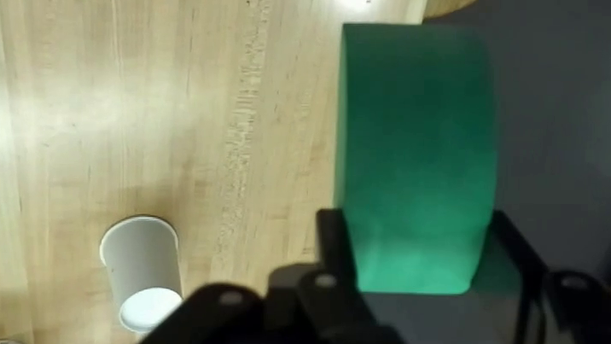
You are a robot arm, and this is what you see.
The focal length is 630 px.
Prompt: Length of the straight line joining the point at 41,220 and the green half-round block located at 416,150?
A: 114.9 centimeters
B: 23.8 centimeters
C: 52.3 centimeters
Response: C

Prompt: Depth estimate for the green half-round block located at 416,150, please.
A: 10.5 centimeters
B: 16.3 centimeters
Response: B

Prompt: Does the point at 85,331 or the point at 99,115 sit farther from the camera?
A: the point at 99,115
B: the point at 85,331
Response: B

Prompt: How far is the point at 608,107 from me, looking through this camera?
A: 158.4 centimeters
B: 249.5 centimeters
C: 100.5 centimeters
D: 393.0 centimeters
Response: B

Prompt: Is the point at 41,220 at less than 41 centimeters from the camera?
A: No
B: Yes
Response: A

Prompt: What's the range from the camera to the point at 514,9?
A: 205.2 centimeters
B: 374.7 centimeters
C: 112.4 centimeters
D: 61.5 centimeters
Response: A

